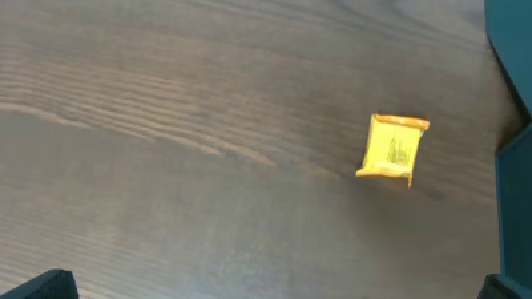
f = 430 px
The Euclidean distance from the gripper fingertips to the yellow Apollo packet at column 395, row 130 is 38.7cm.
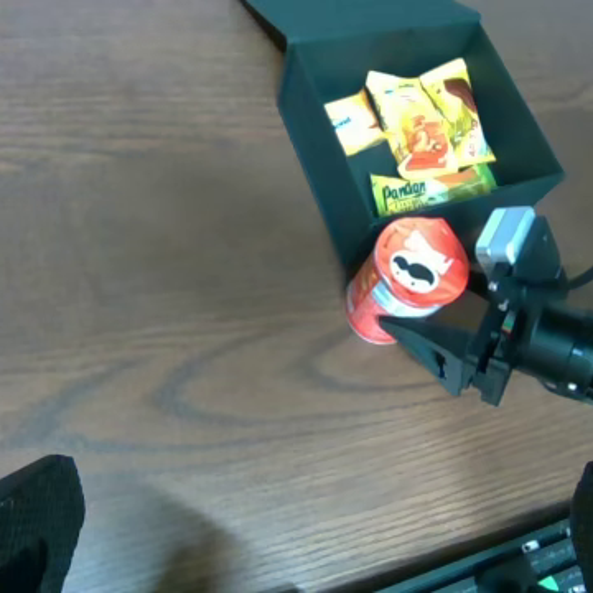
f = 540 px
The Euclidean distance from the gripper fingertips to the red can is 29.1cm.
